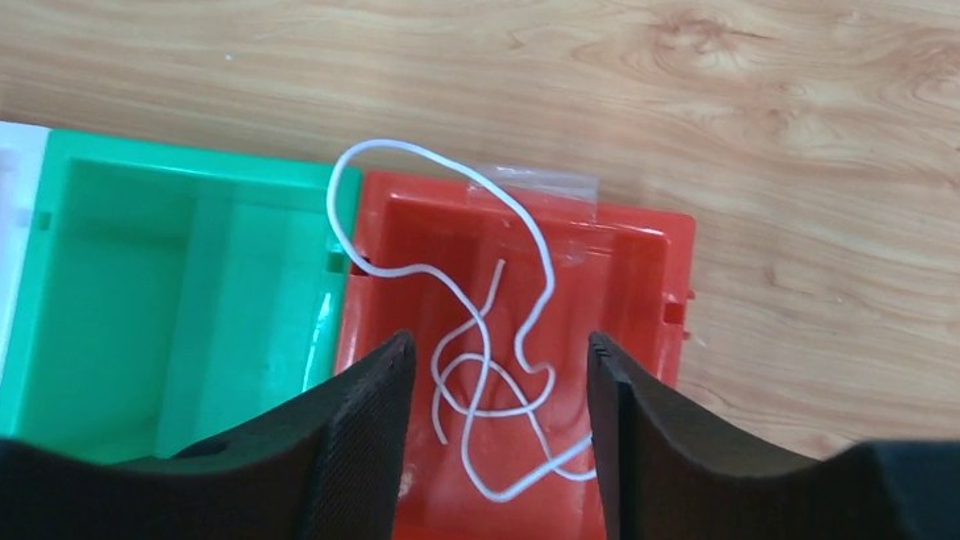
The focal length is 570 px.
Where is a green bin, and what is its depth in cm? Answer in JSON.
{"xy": [144, 314], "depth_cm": 25.9}
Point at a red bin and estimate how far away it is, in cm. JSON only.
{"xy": [638, 241], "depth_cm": 20.9}
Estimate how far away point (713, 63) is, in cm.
27.8
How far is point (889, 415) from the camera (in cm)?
26.6
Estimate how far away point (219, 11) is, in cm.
29.2
